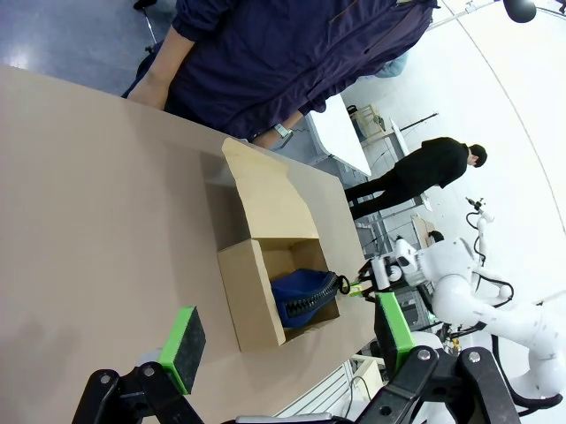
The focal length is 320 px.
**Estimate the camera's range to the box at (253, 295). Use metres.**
0.513 m

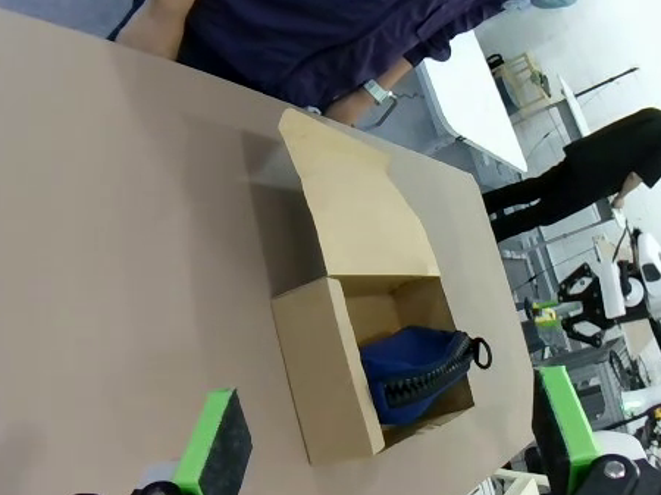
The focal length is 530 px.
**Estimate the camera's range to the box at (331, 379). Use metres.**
0.516 m

